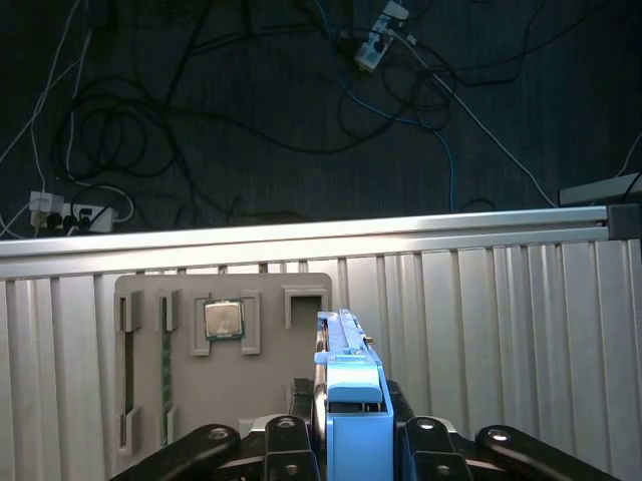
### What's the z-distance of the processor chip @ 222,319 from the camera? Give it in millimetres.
374 mm

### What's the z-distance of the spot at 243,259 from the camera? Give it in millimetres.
396 mm

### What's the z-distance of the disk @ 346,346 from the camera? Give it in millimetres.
160 mm

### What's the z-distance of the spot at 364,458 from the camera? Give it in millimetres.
118 mm

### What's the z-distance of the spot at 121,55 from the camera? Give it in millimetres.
1197 mm

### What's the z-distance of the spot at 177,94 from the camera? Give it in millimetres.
1208 mm

